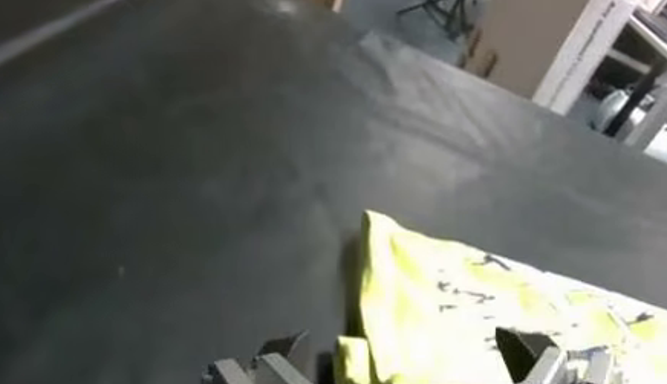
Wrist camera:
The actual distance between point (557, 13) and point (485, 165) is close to 0.97 m.
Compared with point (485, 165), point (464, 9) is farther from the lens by 2.87 m.
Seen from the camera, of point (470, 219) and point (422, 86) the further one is point (422, 86).
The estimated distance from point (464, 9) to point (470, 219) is 3.28 m.
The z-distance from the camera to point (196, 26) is 0.47 m.
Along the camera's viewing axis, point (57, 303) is 0.23 m out.
